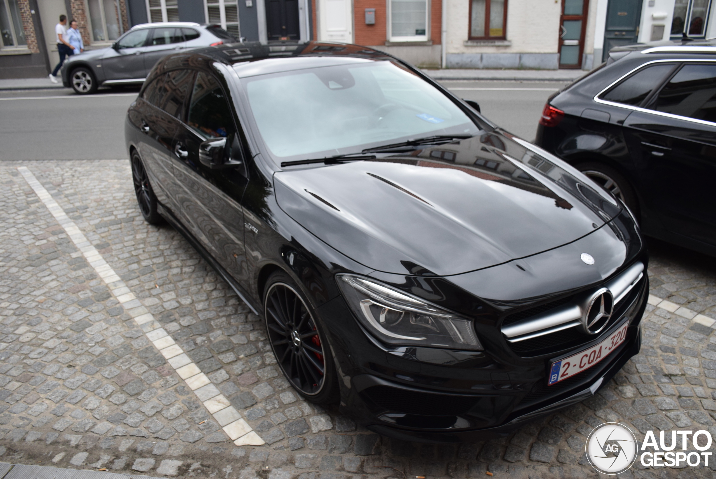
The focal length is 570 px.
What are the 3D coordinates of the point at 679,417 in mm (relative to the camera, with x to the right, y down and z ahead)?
(1621, 896, 2857)

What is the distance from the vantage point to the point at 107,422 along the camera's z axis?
2988 mm

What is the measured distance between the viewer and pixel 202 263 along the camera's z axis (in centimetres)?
475

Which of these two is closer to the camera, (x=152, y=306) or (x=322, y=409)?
(x=322, y=409)

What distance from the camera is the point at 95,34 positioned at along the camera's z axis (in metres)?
20.4

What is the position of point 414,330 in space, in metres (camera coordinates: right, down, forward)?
(0.23, 0.37, 2.32)

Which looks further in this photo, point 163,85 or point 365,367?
point 163,85

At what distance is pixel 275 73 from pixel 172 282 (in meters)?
1.86

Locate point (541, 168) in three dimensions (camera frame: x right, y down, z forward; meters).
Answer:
(1.07, -0.42, 3.32)

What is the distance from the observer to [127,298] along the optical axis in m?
4.29

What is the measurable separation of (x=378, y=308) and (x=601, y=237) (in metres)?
1.17

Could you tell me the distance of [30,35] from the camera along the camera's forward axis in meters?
19.6

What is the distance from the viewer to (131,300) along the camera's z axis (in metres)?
4.25

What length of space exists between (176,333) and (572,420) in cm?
250

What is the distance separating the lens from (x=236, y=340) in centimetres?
368

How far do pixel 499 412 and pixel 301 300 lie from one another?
1033 millimetres

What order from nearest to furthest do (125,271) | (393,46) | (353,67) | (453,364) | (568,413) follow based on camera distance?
(453,364), (568,413), (353,67), (125,271), (393,46)

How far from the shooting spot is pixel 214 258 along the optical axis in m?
3.88

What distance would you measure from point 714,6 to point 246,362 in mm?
19816

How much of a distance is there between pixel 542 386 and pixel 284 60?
272 cm

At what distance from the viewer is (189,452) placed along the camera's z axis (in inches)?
109

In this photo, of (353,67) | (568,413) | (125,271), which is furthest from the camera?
(125,271)

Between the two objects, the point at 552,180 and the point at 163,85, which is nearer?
the point at 552,180
